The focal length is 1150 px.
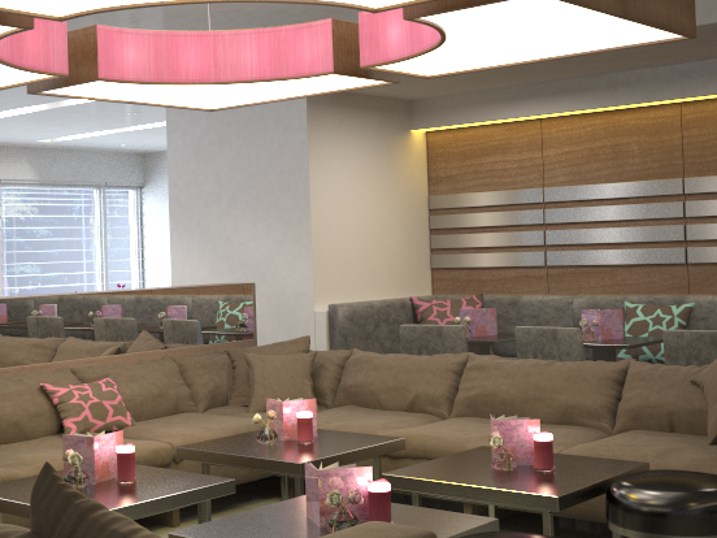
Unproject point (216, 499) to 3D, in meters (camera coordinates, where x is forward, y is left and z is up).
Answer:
(5.54, 0.69, -1.11)

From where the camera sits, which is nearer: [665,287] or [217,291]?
[217,291]

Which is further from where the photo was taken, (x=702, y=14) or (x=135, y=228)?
(x=135, y=228)

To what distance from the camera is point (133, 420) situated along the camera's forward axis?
526 cm

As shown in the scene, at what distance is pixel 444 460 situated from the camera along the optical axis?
4.21 m

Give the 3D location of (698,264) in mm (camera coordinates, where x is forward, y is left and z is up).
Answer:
(6930, -1965, 32)

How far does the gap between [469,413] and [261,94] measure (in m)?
1.74

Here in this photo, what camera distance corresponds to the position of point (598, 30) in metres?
4.03

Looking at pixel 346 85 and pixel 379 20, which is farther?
pixel 346 85

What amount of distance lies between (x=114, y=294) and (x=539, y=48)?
8.40ft

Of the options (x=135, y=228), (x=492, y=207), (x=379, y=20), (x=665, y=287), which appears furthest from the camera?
(x=135, y=228)

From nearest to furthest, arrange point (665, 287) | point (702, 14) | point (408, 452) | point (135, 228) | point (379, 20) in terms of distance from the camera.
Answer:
1. point (379, 20)
2. point (408, 452)
3. point (702, 14)
4. point (665, 287)
5. point (135, 228)

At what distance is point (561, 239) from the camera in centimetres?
742

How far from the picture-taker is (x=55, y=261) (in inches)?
534

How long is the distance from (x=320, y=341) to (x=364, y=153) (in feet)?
4.25

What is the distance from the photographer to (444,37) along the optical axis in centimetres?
394

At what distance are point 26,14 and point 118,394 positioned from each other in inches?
95.6

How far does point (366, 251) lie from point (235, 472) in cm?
254

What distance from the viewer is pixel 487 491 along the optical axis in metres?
3.73

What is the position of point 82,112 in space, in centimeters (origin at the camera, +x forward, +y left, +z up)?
(1013, 249, 141)

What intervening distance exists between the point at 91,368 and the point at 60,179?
850cm

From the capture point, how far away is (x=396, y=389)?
219 inches

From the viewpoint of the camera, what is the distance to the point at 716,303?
22.0 ft
